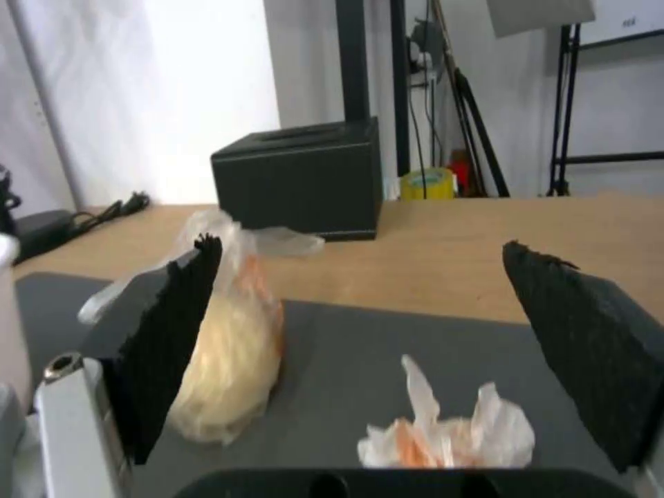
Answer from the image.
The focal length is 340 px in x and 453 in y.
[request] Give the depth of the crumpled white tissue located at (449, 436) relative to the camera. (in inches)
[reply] 6.1
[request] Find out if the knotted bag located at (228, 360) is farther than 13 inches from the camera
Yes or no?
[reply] No.
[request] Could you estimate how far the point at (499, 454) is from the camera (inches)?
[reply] 6.0
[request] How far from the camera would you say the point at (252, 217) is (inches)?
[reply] 16.5
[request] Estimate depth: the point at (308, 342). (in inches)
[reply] 10.4
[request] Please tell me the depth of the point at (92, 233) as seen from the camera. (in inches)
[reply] 23.4
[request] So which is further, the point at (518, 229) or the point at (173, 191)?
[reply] point at (173, 191)
